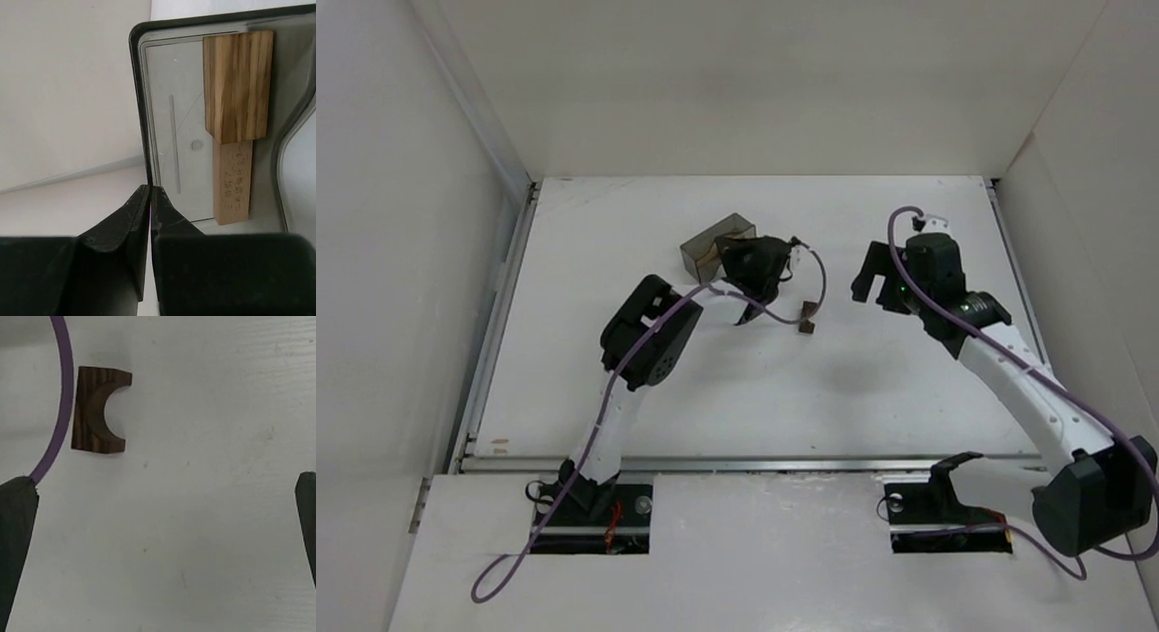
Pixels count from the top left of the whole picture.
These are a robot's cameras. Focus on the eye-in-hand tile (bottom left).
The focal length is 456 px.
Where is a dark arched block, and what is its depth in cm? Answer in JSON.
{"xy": [98, 411], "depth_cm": 33.5}
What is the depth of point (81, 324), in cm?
35.1
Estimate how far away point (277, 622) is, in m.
0.310
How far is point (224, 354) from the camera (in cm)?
31.9
